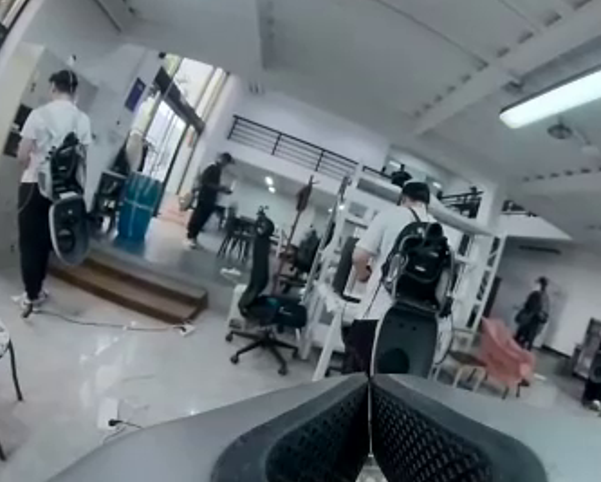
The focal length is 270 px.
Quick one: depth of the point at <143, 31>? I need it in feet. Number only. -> 9.1
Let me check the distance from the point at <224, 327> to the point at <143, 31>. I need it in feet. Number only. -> 11.8
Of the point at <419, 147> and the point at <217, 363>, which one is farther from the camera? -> point at <419, 147>
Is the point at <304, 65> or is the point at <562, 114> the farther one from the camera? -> point at <304, 65>
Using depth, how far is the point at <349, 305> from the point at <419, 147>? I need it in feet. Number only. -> 7.6
